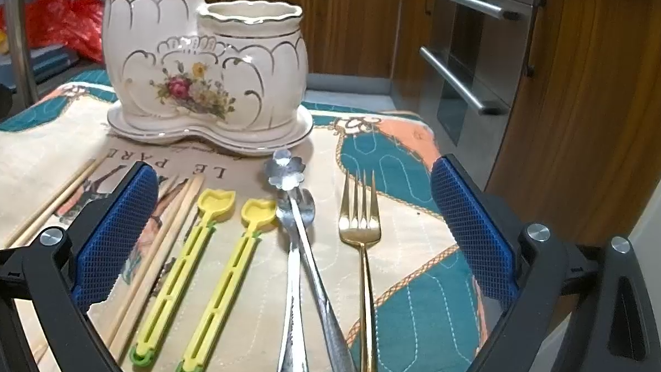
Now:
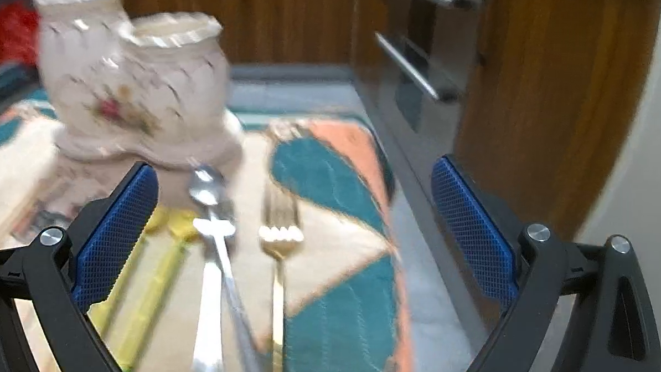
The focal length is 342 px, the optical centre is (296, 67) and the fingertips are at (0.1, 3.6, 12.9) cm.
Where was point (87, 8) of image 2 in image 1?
out of view
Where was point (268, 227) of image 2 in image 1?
[347, 217]
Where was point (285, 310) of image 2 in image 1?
[371, 301]
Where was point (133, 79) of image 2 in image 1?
[211, 56]
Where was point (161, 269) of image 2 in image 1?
[232, 258]
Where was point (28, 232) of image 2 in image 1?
[73, 212]
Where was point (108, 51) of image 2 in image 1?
[183, 26]
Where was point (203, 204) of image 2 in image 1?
[280, 191]
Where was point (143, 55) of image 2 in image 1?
[223, 32]
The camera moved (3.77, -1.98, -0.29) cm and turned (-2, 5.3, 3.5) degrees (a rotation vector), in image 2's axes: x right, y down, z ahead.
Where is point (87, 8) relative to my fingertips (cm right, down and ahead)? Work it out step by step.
Same point in image 1: out of view, so can't triangulate
Estimated depth: about 22.1 cm
Right of the camera: about -15.8 cm
Down from the camera: about -4.5 cm
Offset = (right, down, depth) - fingertips = (-15.8, -4.5, 22.1) - (0.1, 3.6, 12.9) = (-15.9, -8.1, 9.2) cm
Is that point where the fingertips would close? no
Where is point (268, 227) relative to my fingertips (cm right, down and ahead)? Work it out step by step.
Same point in image 1: (347, 217)
Lens distortion: too large to triangulate
Estimated depth: about 21.6 cm
Right of the camera: about -1.9 cm
Down from the camera: about 10.9 cm
Offset = (right, down, depth) - fingertips = (-1.9, 10.9, 21.6) - (0.1, 3.6, 12.9) = (-2.0, 7.3, 8.7) cm
Is that point where the fingertips would close? no
